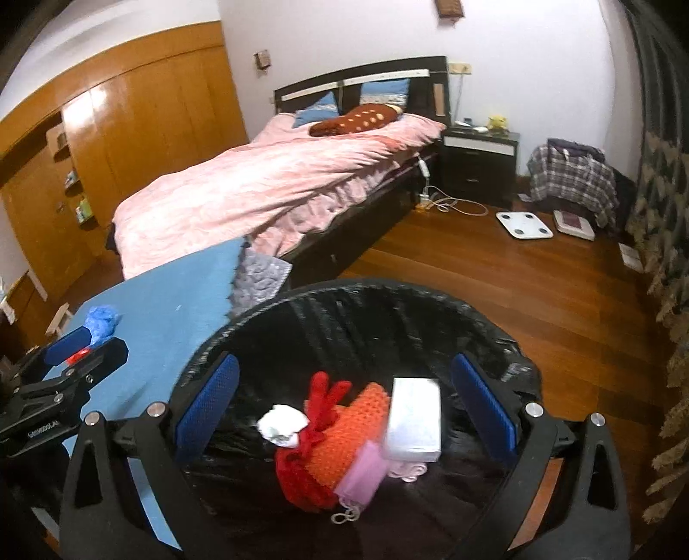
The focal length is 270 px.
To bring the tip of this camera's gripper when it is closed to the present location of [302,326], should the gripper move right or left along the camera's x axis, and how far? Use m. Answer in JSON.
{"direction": "left", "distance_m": 0.055}

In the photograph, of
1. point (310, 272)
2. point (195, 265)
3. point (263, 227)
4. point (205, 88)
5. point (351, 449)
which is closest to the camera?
point (351, 449)

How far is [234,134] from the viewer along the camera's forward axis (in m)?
2.92

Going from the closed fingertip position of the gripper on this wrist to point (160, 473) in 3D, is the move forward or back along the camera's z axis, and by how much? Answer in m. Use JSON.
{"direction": "back", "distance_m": 0.090}

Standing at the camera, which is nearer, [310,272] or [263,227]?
[263,227]

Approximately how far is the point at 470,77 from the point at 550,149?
2.442 ft

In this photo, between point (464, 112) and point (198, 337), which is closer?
point (198, 337)

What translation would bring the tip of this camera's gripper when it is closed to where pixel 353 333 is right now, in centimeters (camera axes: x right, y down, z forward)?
(0.8, 2.5, 18.7)

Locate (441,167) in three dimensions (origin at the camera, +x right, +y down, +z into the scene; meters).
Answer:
(0.621, -0.751, 1.530)

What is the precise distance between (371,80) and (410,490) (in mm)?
2345

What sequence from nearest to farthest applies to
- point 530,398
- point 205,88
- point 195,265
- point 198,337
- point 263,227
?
point 530,398 < point 198,337 < point 195,265 < point 263,227 < point 205,88

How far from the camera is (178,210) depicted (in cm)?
70.7

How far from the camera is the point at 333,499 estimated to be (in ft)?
0.73

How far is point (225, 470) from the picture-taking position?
0.662ft

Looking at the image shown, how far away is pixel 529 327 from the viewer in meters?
0.76

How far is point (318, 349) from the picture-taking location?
12.56 inches

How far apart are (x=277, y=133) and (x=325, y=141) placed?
1.10 m

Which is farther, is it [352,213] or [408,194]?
[408,194]

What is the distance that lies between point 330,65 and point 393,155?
1.50 metres

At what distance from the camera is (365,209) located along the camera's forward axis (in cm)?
116.6

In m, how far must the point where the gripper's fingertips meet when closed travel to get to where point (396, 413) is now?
0.17

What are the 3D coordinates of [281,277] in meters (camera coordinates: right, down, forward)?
(-0.150, -0.013, 0.601)

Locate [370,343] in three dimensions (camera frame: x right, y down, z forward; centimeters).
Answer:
(3.0, 7.3, 31.5)

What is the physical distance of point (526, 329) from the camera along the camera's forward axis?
76.1 centimetres

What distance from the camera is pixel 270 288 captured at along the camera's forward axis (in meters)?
0.58

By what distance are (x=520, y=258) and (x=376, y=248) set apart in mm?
717

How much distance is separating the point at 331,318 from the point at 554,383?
0.76 m
